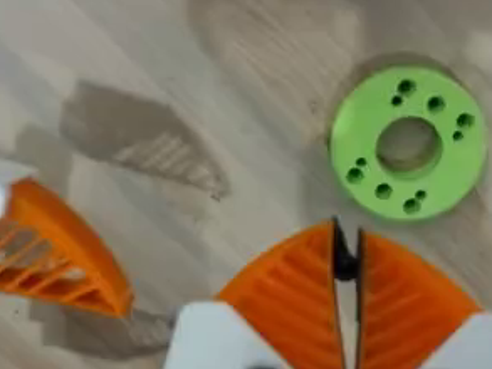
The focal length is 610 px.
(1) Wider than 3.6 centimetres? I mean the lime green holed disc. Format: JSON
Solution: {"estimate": true}
